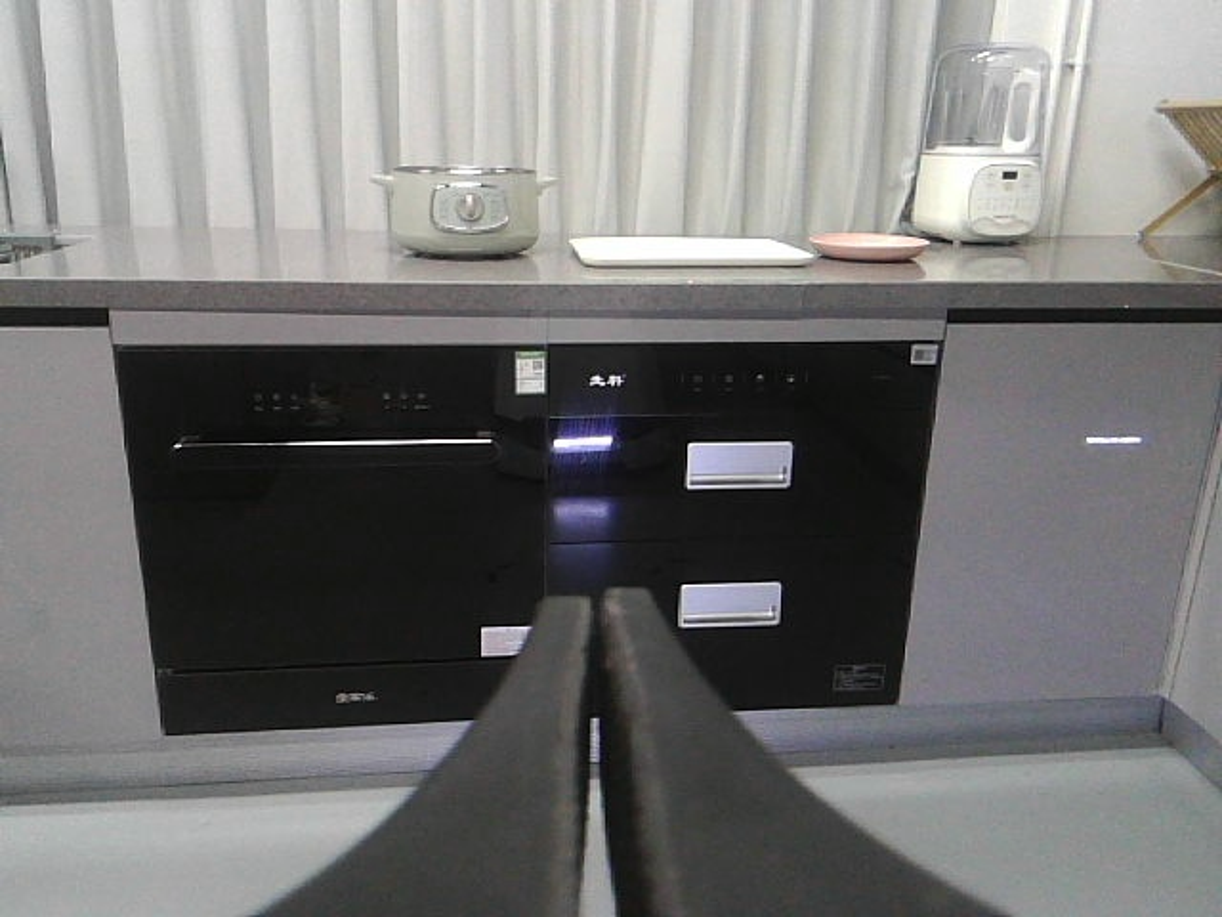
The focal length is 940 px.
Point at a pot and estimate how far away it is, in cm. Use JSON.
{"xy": [455, 211], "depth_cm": 144.7}
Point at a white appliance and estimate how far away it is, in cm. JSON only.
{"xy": [978, 176], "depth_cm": 177.0}
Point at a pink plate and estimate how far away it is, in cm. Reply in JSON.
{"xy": [867, 249], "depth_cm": 164.7}
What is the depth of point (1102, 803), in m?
1.585
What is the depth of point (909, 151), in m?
1.987
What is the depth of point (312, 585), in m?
1.406
